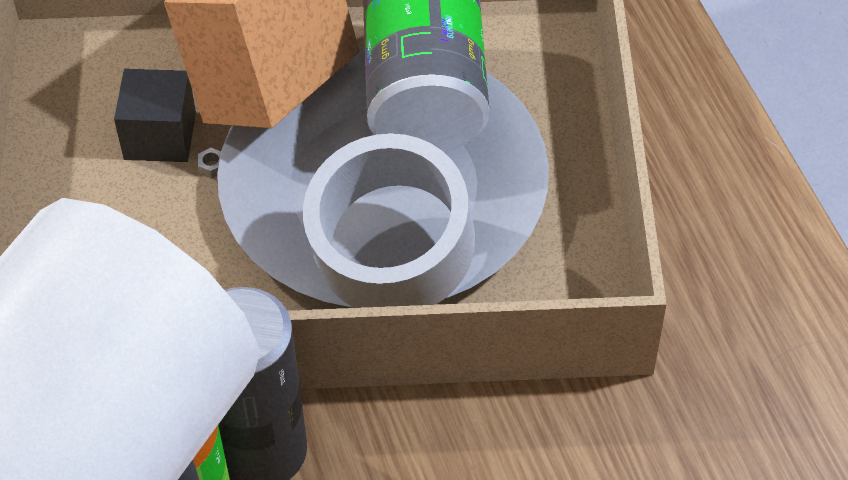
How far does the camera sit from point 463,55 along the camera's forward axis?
3.520 ft

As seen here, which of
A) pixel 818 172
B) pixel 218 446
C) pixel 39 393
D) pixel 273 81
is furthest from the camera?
pixel 818 172

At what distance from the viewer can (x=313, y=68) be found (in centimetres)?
111.1

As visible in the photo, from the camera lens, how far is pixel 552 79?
3.846 feet

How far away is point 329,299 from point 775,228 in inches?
11.05

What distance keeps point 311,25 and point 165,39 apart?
5.39 inches

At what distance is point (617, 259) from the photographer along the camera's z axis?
1.090 metres

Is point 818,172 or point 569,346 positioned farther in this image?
point 818,172

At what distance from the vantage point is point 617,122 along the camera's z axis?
1.119 meters

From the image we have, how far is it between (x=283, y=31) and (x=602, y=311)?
264 millimetres

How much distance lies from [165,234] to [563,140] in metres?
0.258

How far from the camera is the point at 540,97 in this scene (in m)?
1.164

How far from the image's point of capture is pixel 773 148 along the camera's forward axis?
1143 mm

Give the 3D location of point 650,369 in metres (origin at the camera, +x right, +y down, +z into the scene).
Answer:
(0.131, 0.075, 1.042)

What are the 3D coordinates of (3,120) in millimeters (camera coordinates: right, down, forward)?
(-268, -76, 1146)

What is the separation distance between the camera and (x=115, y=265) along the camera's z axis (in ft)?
2.074

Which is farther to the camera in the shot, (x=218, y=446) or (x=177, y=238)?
(x=177, y=238)
